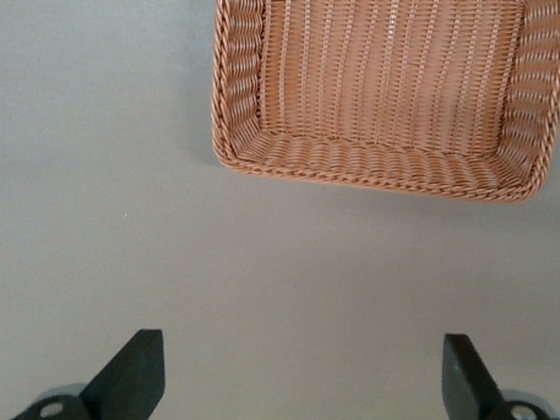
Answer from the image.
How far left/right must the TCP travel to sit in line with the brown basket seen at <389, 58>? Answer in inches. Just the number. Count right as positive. 2.7
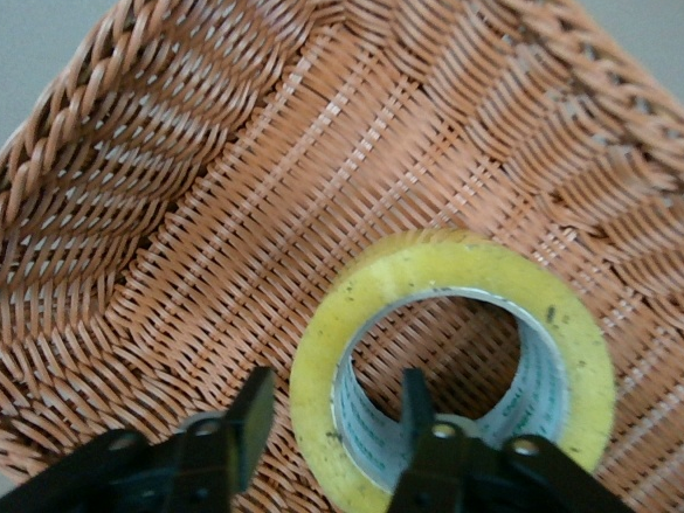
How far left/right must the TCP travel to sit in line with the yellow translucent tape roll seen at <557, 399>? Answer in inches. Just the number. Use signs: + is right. 3.1
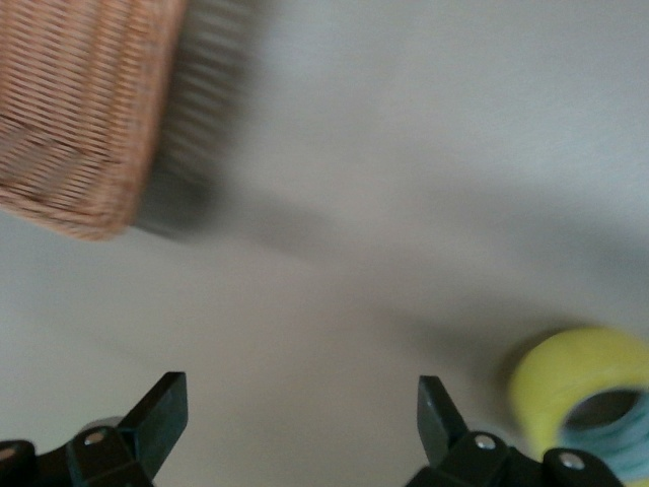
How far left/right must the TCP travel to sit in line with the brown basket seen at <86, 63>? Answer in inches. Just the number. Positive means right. -6.2
